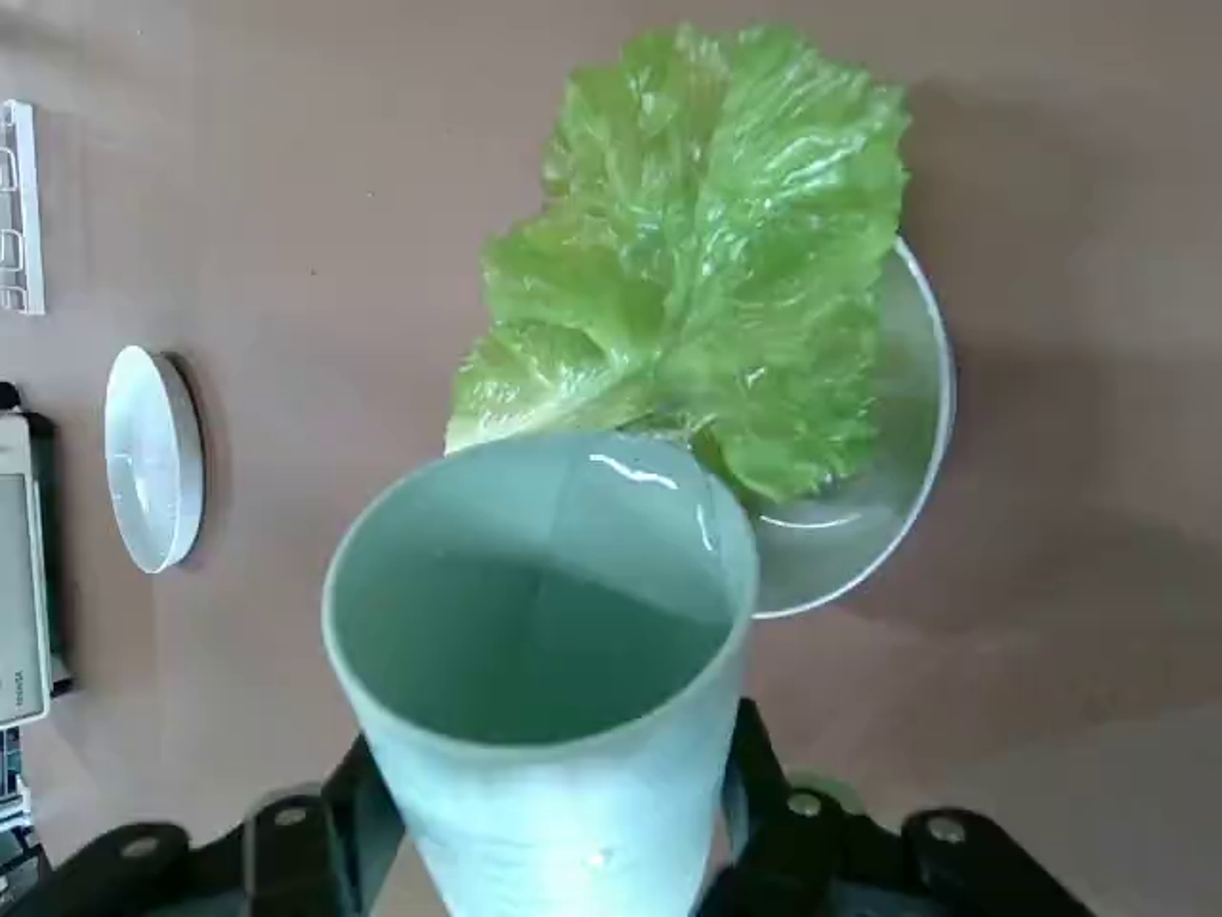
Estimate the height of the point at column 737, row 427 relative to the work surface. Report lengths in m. 0.048 m
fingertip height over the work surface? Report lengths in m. 0.109 m
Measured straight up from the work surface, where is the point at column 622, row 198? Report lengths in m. 0.058 m
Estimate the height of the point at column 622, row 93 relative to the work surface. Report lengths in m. 0.061 m
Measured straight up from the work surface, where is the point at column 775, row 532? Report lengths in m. 0.036 m
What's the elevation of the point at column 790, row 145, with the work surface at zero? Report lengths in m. 0.063 m
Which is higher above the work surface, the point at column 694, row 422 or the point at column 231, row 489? The point at column 694, row 422
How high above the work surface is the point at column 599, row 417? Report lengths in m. 0.051 m
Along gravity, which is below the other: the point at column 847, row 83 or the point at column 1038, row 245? The point at column 1038, row 245
